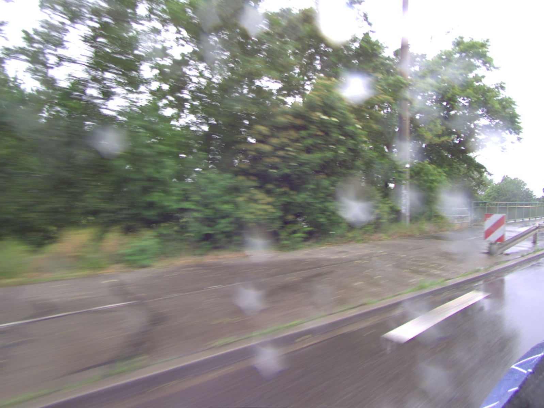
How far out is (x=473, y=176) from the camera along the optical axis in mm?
25853

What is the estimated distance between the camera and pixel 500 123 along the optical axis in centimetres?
1972

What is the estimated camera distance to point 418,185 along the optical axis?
15.0m

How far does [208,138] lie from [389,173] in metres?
7.02

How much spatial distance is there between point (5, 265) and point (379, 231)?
1137 cm

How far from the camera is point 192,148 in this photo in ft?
43.8

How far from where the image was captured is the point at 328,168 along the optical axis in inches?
408

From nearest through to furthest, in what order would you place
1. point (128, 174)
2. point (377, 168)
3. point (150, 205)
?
point (128, 174)
point (150, 205)
point (377, 168)

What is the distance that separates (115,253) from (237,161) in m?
4.22

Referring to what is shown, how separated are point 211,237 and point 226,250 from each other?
0.49 meters

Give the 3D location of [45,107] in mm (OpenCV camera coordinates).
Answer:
(-4701, -1922, 6715)

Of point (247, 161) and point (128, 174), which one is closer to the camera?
point (128, 174)

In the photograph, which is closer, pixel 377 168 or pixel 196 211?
pixel 196 211

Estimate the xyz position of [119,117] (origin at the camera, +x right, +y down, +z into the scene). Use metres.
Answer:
(-3.16, -1.74, 6.81)

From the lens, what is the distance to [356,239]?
1106cm

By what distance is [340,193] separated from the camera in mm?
10960

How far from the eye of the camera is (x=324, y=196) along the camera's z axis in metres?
11.8

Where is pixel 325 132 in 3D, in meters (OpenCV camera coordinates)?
(1.54, -1.99, 9.76)

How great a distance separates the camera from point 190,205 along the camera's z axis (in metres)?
8.06

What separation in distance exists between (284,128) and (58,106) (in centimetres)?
550

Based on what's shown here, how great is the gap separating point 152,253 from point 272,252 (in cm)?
307

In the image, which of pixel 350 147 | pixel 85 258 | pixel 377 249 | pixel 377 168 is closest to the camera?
pixel 85 258
